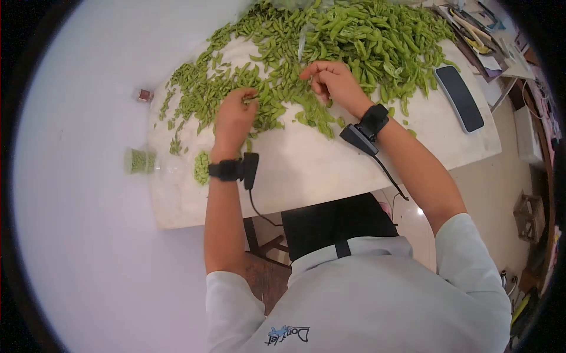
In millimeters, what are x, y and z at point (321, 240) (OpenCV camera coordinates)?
(78, 139, 434)

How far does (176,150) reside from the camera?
0.532 m

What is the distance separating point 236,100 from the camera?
0.298 metres

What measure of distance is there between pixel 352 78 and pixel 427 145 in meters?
0.195

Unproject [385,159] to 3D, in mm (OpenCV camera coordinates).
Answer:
(169, -46, 289)

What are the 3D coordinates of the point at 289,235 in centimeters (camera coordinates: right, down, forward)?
(-0.4, 14.1, 49.0)

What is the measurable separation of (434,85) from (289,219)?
1.623 feet

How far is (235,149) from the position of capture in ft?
1.016

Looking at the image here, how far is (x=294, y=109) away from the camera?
1.221 ft

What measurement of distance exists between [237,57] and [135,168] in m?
0.524

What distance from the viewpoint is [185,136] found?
0.515m

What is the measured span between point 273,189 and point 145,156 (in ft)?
1.734

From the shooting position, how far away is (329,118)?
0.344 m

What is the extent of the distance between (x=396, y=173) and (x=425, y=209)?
0.085 meters

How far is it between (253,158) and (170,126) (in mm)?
476

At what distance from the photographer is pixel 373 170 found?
320mm

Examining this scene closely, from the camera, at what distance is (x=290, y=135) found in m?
0.377

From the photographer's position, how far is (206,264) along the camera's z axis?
28.7cm
